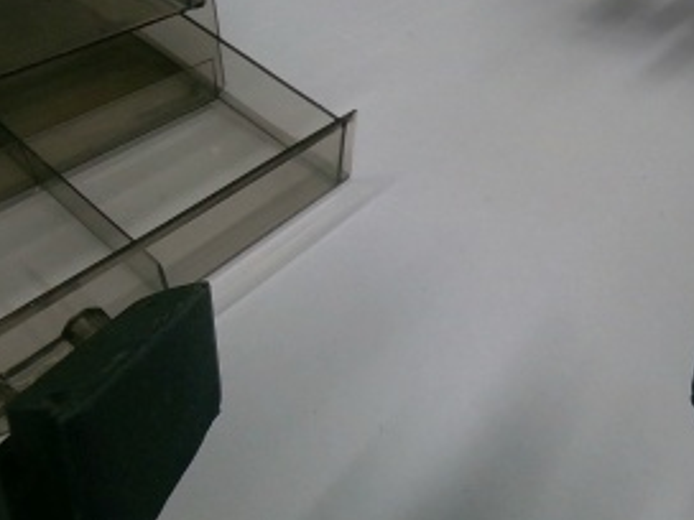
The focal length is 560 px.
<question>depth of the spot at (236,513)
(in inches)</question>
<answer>5.3 inches</answer>
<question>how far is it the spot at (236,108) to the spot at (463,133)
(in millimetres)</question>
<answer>94 millimetres</answer>
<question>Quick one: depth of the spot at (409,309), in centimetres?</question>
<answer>17.4 centimetres</answer>
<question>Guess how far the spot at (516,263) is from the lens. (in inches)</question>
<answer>7.4 inches</answer>
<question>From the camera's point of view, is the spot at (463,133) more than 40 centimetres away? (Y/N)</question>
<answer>N</answer>
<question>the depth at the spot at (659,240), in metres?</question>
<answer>0.199 metres</answer>
